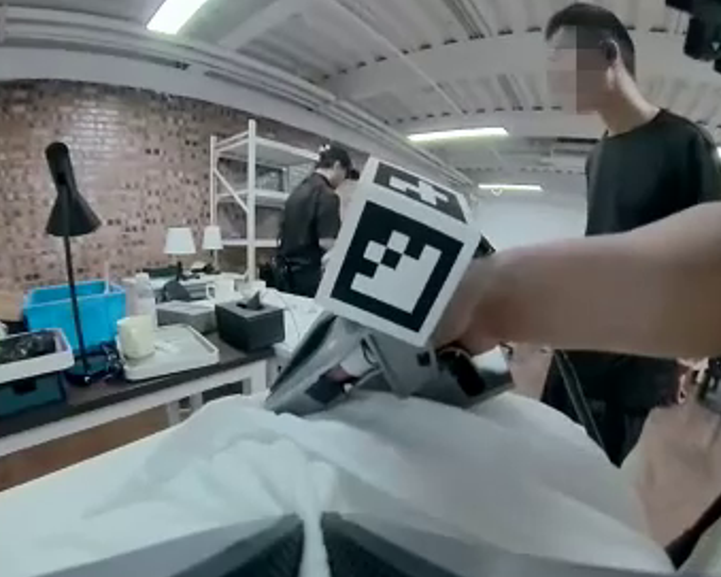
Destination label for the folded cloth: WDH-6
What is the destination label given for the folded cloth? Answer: The destination label for the folded cloth is WDH-6.
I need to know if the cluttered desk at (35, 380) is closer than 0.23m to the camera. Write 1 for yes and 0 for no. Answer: 0
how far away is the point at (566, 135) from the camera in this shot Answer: 3.83m
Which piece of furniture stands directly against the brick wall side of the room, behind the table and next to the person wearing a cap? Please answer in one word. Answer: Shelf
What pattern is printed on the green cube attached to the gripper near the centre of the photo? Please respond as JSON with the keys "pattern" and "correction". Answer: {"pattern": "black and white square marker", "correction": "The cube is white and black, not green."}
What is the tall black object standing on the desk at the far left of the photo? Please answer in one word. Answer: Lamp
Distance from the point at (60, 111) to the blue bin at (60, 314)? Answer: 2.30m
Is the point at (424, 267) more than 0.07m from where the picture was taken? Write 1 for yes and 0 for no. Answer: 1
